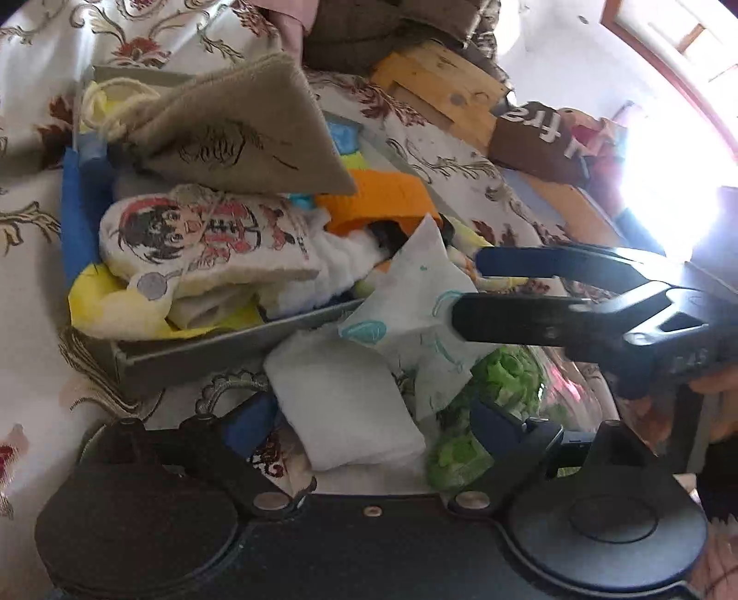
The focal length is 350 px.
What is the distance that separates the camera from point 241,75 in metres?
0.085

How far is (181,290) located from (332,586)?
0.107 meters

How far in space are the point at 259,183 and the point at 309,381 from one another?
0.094 m

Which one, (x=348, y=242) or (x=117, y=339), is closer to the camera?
(x=117, y=339)

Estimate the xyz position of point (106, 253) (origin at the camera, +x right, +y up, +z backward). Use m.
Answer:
(-0.097, 0.024, -0.096)

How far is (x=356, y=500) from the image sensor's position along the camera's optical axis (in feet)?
0.202

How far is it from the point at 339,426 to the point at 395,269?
7.5cm

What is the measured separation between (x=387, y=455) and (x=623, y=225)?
1.936ft

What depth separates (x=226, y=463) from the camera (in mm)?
70

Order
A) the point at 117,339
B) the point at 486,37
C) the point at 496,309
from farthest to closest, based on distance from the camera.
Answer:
1. the point at 486,37
2. the point at 496,309
3. the point at 117,339

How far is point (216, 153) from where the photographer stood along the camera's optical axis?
0.132 metres

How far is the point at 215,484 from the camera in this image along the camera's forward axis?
63mm

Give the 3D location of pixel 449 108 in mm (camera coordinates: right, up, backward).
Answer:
(134, 374, -520)

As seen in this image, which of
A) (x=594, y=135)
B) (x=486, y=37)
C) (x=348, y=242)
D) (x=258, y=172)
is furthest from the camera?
(x=486, y=37)

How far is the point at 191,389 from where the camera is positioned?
0.127 metres

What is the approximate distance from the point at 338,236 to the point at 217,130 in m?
0.103

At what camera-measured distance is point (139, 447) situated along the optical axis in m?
0.070

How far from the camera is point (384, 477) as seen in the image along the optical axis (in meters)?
0.149

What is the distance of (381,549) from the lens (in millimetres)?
48

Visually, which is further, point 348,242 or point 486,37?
point 486,37

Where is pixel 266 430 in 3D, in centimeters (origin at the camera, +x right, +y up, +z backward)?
(-4.3, -4.4, -12.8)

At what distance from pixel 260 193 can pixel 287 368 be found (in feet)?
0.281

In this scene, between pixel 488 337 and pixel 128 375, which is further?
pixel 488 337
